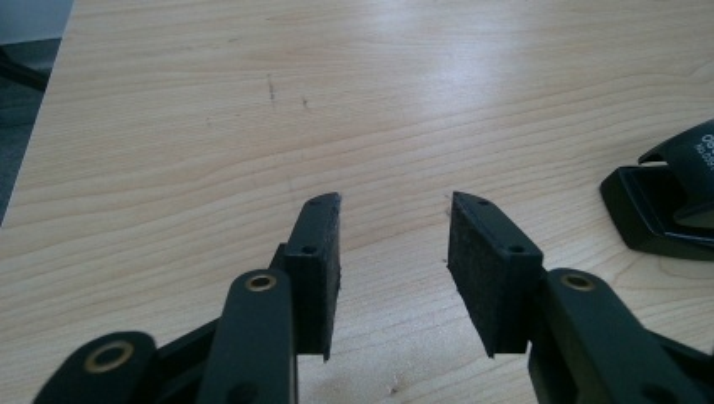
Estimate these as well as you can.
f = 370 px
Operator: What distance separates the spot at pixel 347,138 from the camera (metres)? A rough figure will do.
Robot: 0.23m.
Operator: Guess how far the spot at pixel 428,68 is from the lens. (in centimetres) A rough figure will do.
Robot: 27cm.
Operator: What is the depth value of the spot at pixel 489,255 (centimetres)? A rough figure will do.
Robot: 8cm.
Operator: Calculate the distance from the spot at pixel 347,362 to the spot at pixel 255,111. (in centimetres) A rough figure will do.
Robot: 17cm.
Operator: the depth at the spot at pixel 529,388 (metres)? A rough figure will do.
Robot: 0.15m.
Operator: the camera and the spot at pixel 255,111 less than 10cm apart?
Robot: No.
